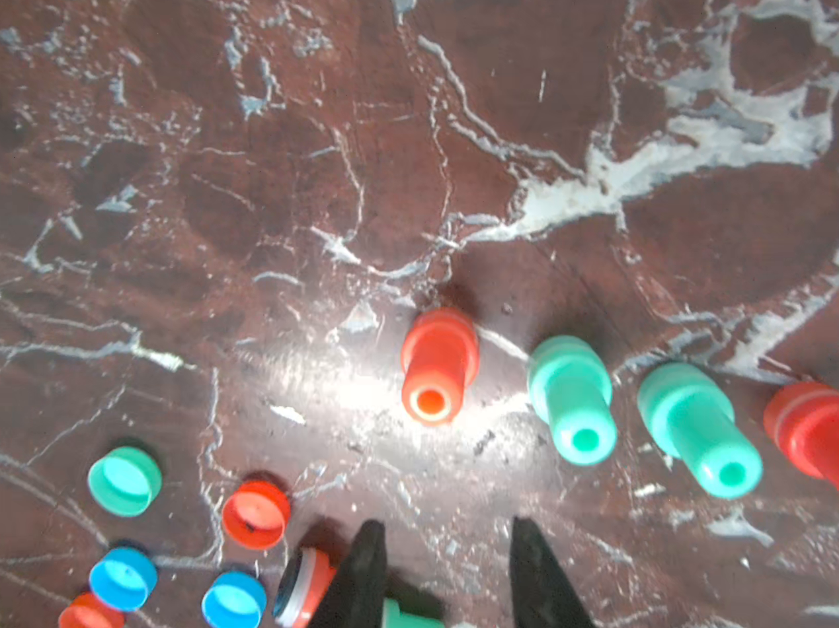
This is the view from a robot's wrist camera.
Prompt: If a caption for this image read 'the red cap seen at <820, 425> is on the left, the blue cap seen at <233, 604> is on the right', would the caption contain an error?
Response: Yes

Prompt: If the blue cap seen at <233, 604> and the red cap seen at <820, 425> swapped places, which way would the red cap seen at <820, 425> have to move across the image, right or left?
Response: Left

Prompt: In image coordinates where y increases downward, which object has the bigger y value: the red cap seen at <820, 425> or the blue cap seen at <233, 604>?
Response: The blue cap

